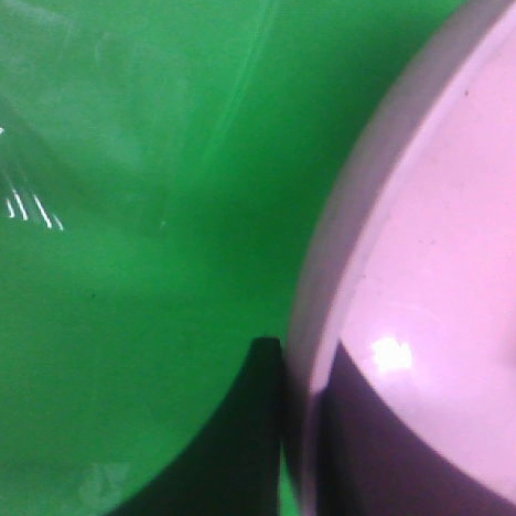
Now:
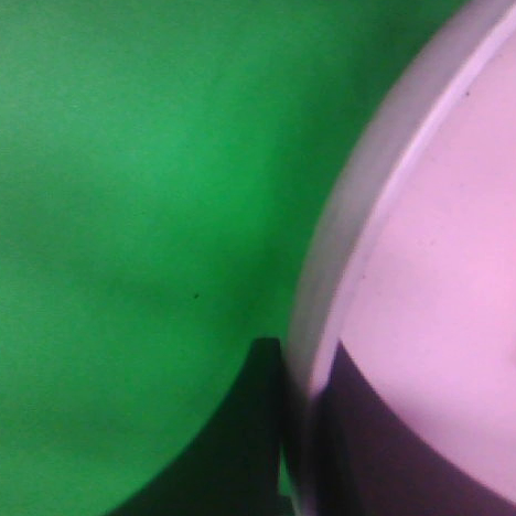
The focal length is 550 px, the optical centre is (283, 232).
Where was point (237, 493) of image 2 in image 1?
on the gripper
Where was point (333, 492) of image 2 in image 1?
on the gripper
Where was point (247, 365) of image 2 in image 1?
on the gripper
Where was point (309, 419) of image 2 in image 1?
on the gripper
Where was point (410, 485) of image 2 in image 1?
on the gripper
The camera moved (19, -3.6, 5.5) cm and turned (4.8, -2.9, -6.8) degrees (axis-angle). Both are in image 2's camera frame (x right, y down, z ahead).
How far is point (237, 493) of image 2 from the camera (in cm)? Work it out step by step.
Same point in image 1: it moves with the camera, so can't triangulate
Depth ≈ 6.2 cm
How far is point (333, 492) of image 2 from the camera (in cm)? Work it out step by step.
Same point in image 1: it moves with the camera, so can't triangulate
Depth ≈ 8.2 cm
